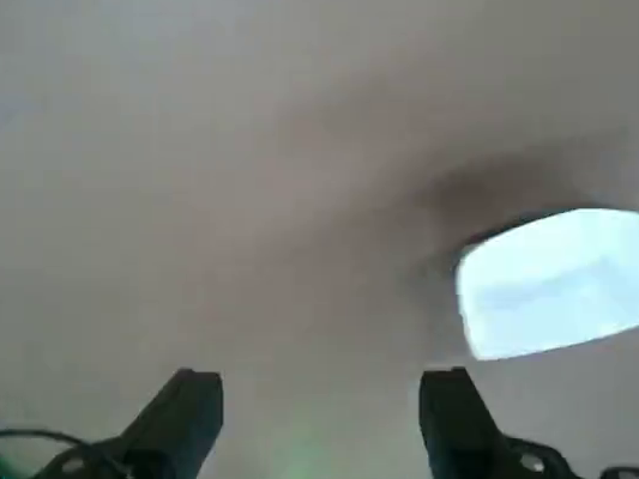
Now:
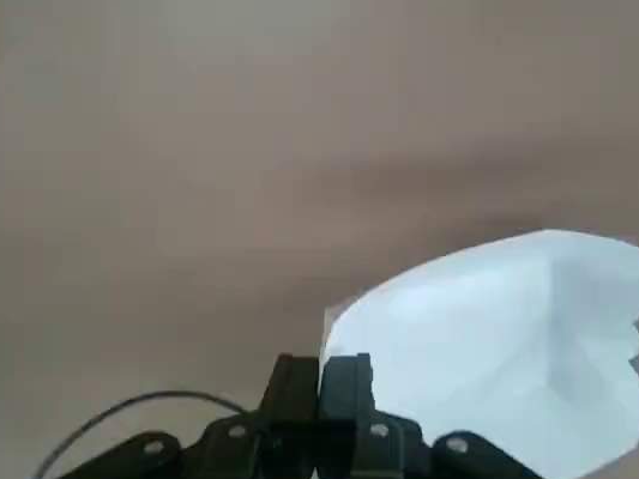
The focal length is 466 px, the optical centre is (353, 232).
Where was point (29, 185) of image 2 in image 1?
[64, 216]
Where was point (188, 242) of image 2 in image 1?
[227, 223]
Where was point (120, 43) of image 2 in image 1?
[98, 50]
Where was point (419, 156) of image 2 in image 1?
[422, 66]
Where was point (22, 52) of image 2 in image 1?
[11, 90]
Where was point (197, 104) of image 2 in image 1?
[191, 86]
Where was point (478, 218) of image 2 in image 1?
[499, 110]
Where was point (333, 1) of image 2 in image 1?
out of view
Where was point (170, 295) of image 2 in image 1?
[227, 278]
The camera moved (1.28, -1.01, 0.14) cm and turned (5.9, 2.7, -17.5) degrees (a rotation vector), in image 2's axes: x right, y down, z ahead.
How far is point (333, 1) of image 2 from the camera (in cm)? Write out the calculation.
Same point in image 1: out of view, so can't triangulate
Depth by eye: about 28.6 cm
